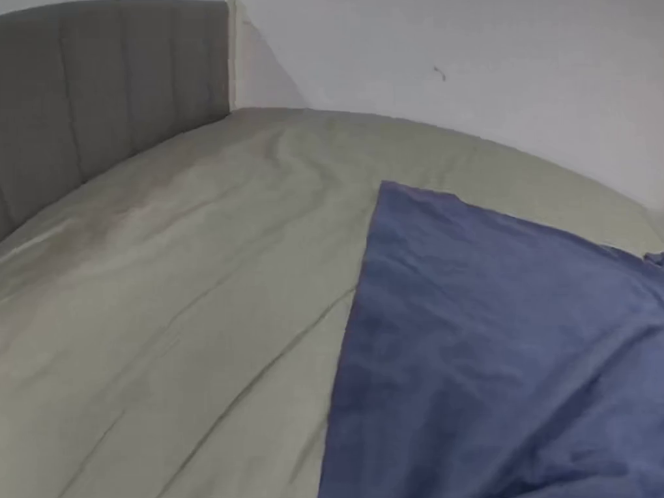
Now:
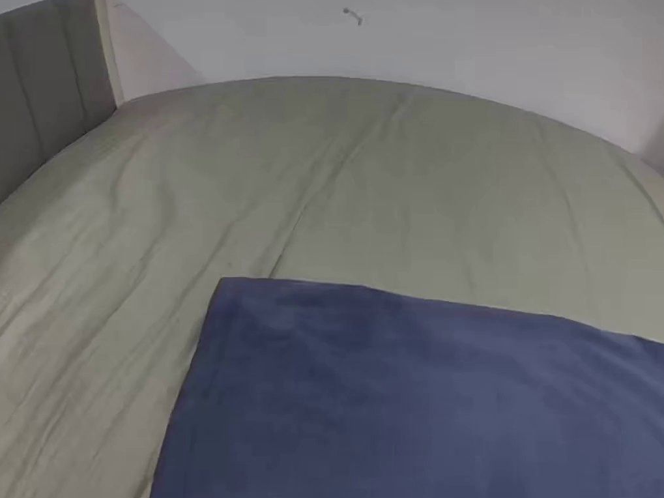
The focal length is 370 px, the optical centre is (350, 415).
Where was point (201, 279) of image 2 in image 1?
[368, 209]
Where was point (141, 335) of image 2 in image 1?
[330, 226]
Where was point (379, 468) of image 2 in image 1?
[503, 308]
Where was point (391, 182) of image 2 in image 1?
[481, 190]
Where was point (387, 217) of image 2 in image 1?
[483, 206]
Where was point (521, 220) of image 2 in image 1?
[569, 227]
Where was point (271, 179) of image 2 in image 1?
[399, 172]
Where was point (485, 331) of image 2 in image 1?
[552, 269]
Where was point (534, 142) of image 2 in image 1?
[577, 187]
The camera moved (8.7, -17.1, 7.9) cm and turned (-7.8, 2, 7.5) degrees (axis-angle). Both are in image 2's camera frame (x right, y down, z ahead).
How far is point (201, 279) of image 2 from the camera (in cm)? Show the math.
Same point in image 1: (368, 209)
Lens distortion: too large to triangulate
Estimated depth ≈ 25.4 cm
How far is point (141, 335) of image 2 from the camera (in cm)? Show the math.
Same point in image 1: (330, 226)
Lens distortion: too large to triangulate
Estimated depth ≈ 22.8 cm
